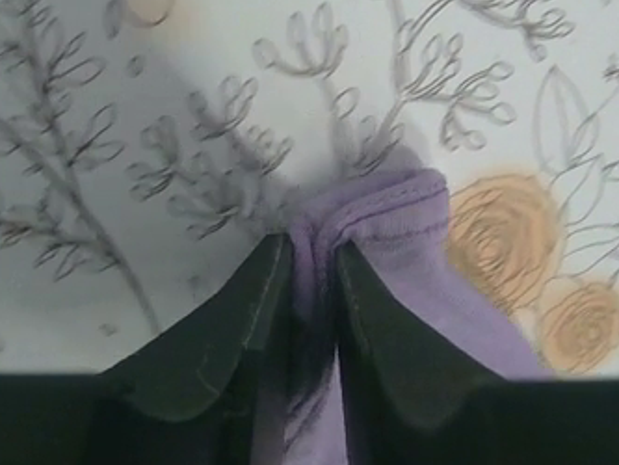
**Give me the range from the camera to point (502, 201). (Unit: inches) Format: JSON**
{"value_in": 6.6}

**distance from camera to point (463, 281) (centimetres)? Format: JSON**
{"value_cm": 17.2}

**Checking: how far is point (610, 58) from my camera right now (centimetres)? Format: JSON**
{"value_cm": 16.1}

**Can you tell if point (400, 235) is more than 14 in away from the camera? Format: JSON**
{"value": false}

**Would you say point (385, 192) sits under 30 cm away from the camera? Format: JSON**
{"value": true}

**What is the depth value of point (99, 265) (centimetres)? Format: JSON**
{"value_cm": 14.1}

